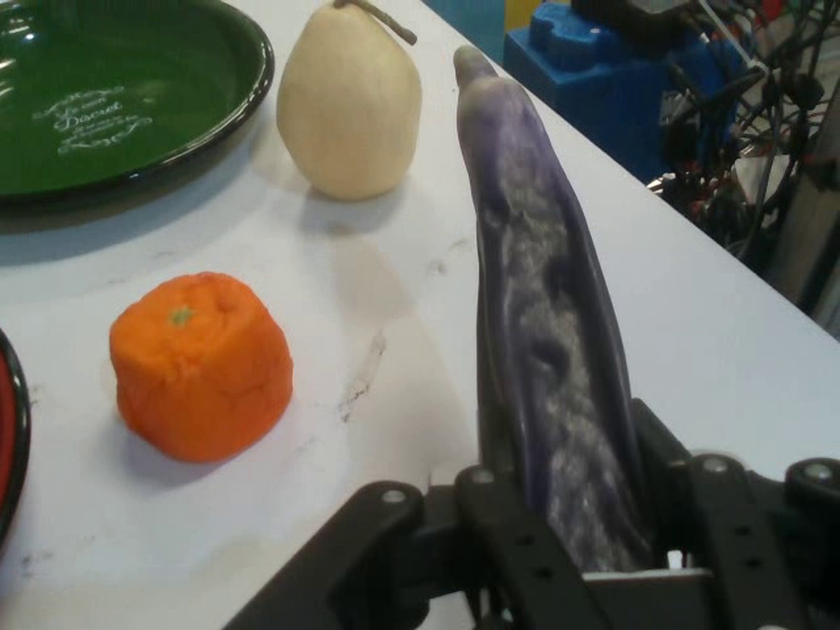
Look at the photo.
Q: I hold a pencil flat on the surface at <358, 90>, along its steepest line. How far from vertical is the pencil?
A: Approx. 29°
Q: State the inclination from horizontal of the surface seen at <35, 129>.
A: Approx. 2°
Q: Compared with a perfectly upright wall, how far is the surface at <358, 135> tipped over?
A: Approx. 5°
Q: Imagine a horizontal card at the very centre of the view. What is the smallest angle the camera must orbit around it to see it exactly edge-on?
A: Approx. 45°
